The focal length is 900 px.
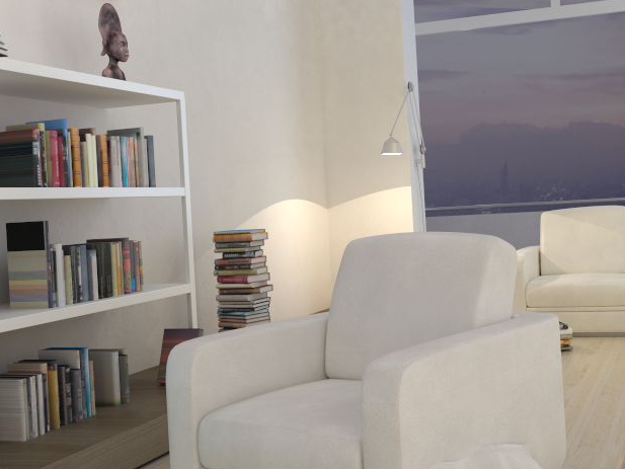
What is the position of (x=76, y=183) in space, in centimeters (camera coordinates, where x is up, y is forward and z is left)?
(21, 373, 95)

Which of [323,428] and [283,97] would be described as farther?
[283,97]

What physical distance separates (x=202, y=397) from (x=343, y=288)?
640 mm

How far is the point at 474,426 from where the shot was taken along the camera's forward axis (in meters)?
2.41

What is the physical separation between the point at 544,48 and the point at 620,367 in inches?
414

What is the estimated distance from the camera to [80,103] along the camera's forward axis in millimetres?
4348

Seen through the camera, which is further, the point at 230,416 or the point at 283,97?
the point at 283,97

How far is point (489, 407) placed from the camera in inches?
97.0

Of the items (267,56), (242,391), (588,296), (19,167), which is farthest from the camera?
(267,56)

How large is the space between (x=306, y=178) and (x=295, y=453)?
14.8 ft

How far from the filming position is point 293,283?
6.54 meters

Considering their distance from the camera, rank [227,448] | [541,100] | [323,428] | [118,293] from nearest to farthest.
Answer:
1. [323,428]
2. [227,448]
3. [118,293]
4. [541,100]

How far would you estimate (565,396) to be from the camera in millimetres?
4210

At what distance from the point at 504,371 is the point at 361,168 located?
4612 mm

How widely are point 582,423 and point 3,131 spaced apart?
108 inches

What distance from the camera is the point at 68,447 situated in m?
3.29

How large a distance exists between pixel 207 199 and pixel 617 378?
2570 mm

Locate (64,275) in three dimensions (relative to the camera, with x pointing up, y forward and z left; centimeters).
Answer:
(-16, 368, 98)

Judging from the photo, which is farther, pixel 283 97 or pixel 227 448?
pixel 283 97

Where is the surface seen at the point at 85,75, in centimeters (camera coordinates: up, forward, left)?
(65, 371, 92)

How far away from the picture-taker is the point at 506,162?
14217 mm

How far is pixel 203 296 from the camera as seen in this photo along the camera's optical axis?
17.7 ft

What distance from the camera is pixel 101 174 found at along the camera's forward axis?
391 cm
